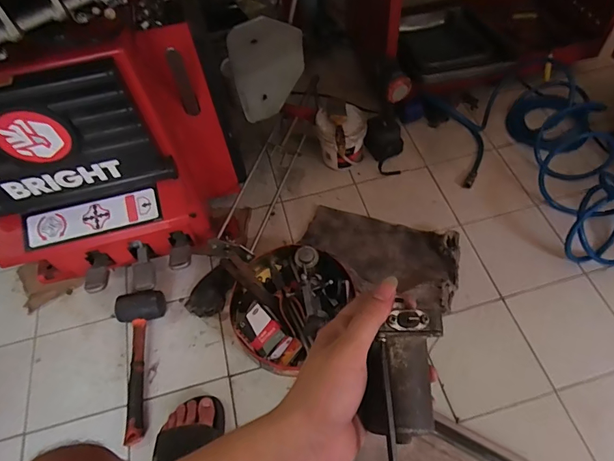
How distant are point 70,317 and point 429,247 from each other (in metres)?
0.817

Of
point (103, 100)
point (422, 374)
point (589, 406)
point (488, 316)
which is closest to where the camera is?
point (422, 374)

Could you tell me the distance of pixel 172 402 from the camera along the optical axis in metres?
0.817

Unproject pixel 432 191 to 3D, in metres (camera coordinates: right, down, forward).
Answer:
(0.318, -0.099, 1.045)

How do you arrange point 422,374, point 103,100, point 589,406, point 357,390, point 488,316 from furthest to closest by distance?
point 488,316
point 589,406
point 103,100
point 422,374
point 357,390

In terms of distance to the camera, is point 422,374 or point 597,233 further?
point 597,233

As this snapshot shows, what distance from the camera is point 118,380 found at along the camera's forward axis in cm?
85.0

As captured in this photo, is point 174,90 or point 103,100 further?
point 174,90

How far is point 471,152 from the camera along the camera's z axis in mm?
1109

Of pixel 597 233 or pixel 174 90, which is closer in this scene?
pixel 174 90

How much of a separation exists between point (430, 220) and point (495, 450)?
1.627ft

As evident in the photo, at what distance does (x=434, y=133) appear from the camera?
1159mm

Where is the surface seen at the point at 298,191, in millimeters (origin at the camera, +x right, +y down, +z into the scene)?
(-22, -103, 1099)

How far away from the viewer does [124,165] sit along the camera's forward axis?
0.735 metres

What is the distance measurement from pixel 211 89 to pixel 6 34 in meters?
0.371

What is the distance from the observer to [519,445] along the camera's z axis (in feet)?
2.425

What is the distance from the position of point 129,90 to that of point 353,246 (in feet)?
1.846

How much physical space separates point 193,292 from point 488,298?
652mm

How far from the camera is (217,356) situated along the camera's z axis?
869mm

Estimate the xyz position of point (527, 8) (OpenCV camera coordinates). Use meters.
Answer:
(0.683, -0.687, 1.282)

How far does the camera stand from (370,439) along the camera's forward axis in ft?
2.440

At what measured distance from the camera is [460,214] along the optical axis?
1001mm

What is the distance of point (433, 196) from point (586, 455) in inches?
23.61
